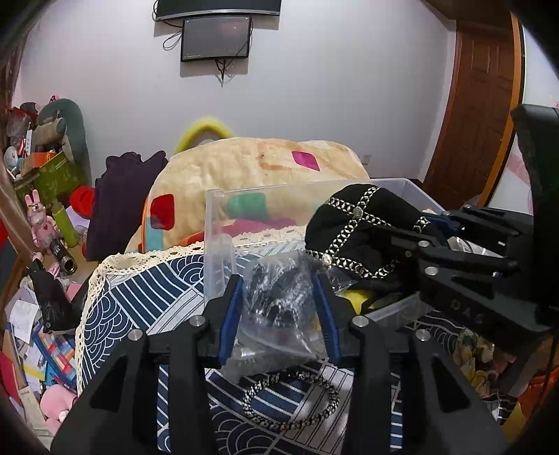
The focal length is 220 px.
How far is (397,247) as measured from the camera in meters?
0.125

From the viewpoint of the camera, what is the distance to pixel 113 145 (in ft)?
3.468

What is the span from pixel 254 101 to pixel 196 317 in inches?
55.56

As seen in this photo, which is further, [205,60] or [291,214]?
[205,60]

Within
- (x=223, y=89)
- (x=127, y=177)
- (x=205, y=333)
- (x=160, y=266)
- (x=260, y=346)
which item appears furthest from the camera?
(x=223, y=89)

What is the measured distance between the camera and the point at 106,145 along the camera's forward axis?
3.381ft

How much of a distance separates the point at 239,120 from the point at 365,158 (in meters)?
1.111

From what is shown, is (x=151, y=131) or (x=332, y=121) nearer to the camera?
(x=151, y=131)

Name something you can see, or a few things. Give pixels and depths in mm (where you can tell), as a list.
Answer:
- clear plastic bin [223, 217]
- blue-and-white wave-pattern cloth [140, 298]: 183 mm
- clear plastic bag [276, 300]

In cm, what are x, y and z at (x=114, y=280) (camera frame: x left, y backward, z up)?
(19.4, -19.2, -6.3)

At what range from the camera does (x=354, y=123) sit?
1.473 meters

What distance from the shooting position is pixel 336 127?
146.9cm

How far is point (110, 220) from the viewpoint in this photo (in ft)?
1.454

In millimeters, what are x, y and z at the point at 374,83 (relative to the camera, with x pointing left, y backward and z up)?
(-732, -1271, 1104)

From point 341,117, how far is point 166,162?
130.2cm

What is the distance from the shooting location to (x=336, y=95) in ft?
4.256

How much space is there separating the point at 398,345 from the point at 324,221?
0.119 meters

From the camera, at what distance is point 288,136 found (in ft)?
4.686
